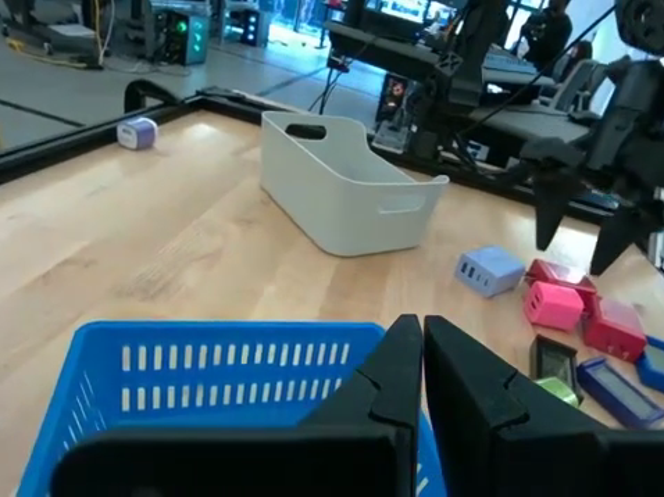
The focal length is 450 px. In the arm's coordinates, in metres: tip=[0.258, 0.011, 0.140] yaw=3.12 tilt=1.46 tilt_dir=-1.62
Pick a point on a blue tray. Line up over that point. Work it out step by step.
Blue tray: at (170, 374)
Where the gripper would land: below the picture
Offset right in the picture ≈ -0.092 m
Offset up in the picture ≈ 0.090 m
Picture right, in the arm's axes = (cos(yaw), sin(yaw)) = (cos(3.12), sin(3.12)) = (-1.000, 0.022)
Picture up, in the arm's axes = (-sin(yaw), cos(yaw)) = (-0.022, -1.000)
Move = offset right * picture right + offset up * picture up = -0.092 * (-1.000, 0.022) + 0.090 * (-0.022, -1.000) = (0.090, -0.092) m
Goal = tip + move = (0.258, 0.011) + (0.090, -0.092) = (0.348, -0.081) m
Distance to move = sqrt(0.090^2 + (-0.092)^2) = 0.129 m
Lined up to begin with (within 0.02 m)? 0.129 >= 0.02, so no
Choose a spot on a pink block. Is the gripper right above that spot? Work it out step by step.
Pink block: at (552, 301)
Where the gripper would land: below the picture
Offset right in the picture ≈ 0.181 m
Offset up in the picture ≈ 0.256 m
Picture right, in the arm's axes = (cos(yaw), sin(yaw)) = (cos(3.12), sin(3.12)) = (-1.000, 0.022)
Picture up, in the arm's axes = (-sin(yaw), cos(yaw)) = (-0.022, -1.000)
Move = offset right * picture right + offset up * picture up = 0.181 * (-1.000, 0.022) + 0.256 * (-0.022, -1.000) = (-0.187, -0.252) m
Goal = tip + move = (0.258, 0.011) + (-0.187, -0.252) = (0.071, -0.241) m
Distance to move = sqrt((-0.187)^2 + (-0.252)^2) = 0.314 m
Lined up (within 0.02 m)? 0.314 >= 0.02, so no
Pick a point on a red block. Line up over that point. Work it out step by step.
Red block: at (614, 331)
Where the gripper would land: below the picture
Offset right in the picture ≈ 0.237 m
Offset up in the picture ≈ 0.238 m
Picture right, in the arm's axes = (cos(yaw), sin(yaw)) = (cos(3.12), sin(3.12)) = (-1.000, 0.022)
Picture up, in the arm's axes = (-sin(yaw), cos(yaw)) = (-0.022, -1.000)
Move = offset right * picture right + offset up * picture up = 0.237 * (-1.000, 0.022) + 0.238 * (-0.022, -1.000) = (-0.242, -0.233) m
Goal = tip + move = (0.258, 0.011) + (-0.242, -0.233) = (0.016, -0.222) m
Distance to move = sqrt((-0.242)^2 + (-0.233)^2) = 0.336 m
Lined up to begin with (within 0.02 m)? 0.336 >= 0.02, so no
